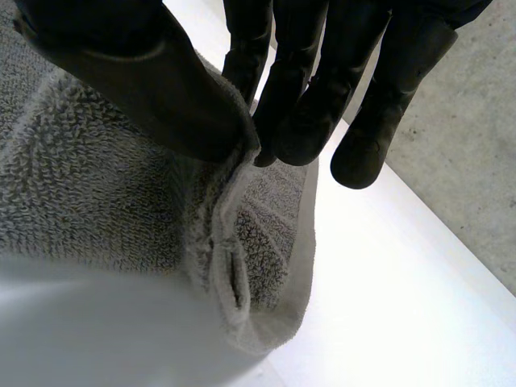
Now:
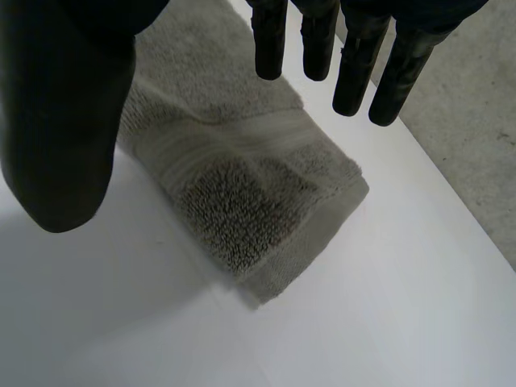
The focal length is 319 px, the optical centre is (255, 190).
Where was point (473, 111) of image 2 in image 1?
[482, 182]
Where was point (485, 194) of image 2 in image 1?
[509, 260]
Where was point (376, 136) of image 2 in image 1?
[398, 214]
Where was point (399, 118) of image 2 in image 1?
[412, 191]
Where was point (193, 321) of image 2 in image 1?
out of view
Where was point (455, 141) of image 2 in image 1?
[469, 210]
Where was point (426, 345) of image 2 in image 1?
out of view
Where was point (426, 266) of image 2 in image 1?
[477, 350]
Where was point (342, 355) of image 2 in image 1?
out of view
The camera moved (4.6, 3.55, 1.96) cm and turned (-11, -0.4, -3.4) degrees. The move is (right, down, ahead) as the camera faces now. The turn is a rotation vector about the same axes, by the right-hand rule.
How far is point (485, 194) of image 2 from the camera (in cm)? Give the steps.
Same point in image 1: (509, 260)
Lens distortion: small
Without the rotation = (509, 260) rotated by (11, 0.4, 3.4) degrees = (503, 212)
Disparity in x = 503 − 485 = 18 px
Pixels from centre = 503 − 255 = 248 px
Depth = (focal length × move right − pixels from centre × move ahead) / disparity = (319 × 4.6 − 248 × 1.96) / 18 = (1467.4 − 486.08) / 18 = 981.32 / 18 = 54.5 cm
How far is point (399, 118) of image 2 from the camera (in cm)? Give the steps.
Same point in image 1: (412, 191)
Lens distortion: small
Without the rotation = (412, 191) rotated by (11, 0.4, 3.4) degrees = (419, 139)
Disparity in y = 139 − 118 = 21 px
Pixels from centre = 139 − 190 = -51 px
Depth = (focal length × move down − pixels from centre × move ahead) / disparity = (319 × 3.55 − (-51) × 1.96) / 21 = (1132.45 − (-99.96)) / 21 = 1232.41 / 21 = 58.7 cm
